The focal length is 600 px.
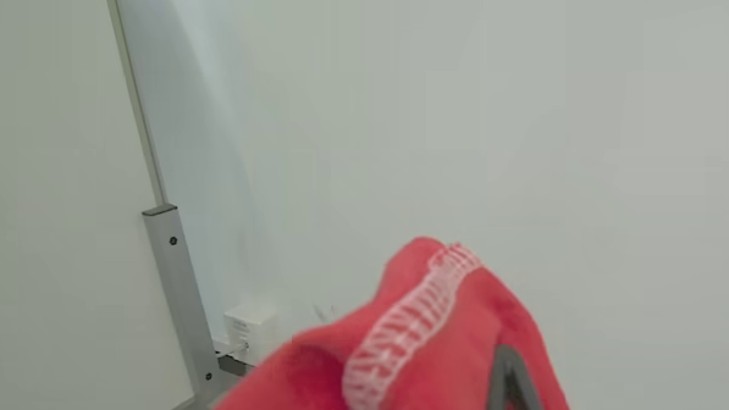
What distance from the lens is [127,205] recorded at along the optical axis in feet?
2.881

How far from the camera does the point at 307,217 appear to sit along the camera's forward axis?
36.84 inches

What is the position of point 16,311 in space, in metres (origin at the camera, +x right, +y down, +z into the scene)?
(-0.407, 0.129, 0.771)

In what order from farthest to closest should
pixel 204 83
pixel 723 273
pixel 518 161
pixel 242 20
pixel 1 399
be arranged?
pixel 204 83
pixel 242 20
pixel 1 399
pixel 518 161
pixel 723 273

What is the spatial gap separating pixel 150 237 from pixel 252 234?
176mm

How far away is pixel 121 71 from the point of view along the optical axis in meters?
0.874

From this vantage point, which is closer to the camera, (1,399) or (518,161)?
(518,161)

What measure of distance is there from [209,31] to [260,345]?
47.6 centimetres

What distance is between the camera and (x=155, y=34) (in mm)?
1016

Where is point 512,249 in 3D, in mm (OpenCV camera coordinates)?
(178, 51, 719)

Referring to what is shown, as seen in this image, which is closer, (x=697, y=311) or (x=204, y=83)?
(x=697, y=311)

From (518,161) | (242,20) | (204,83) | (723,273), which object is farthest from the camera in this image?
(204,83)

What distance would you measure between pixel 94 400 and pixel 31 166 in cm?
30.8

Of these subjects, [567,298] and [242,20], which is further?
[242,20]

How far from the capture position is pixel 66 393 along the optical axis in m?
0.814

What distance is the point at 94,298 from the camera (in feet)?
2.768

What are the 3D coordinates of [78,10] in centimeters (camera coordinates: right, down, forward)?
(-33.3, -22.5, 82.8)

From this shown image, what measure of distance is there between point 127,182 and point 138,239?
7.8cm

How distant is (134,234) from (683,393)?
0.746 metres

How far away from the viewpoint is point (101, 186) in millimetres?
851

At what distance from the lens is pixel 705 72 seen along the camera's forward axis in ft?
1.742

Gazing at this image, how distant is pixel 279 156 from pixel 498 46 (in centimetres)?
39.0

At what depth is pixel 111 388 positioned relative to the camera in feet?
2.825
